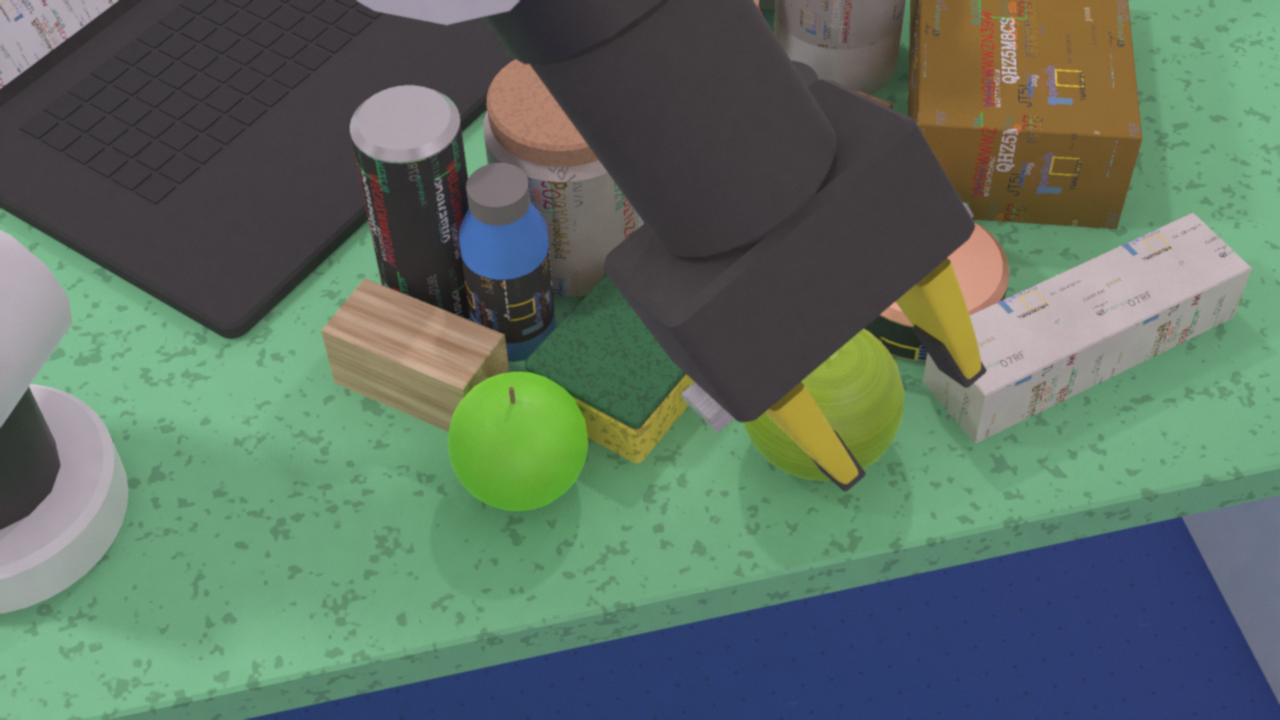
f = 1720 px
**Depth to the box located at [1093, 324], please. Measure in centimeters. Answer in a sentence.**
It's roughly 85.9 centimetres from the lens.

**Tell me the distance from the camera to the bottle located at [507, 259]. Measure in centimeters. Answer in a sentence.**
It's about 84.3 centimetres away.

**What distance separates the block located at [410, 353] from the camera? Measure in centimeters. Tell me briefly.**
85.2 centimetres, roughly.

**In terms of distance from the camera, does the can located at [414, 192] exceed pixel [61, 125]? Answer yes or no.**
No

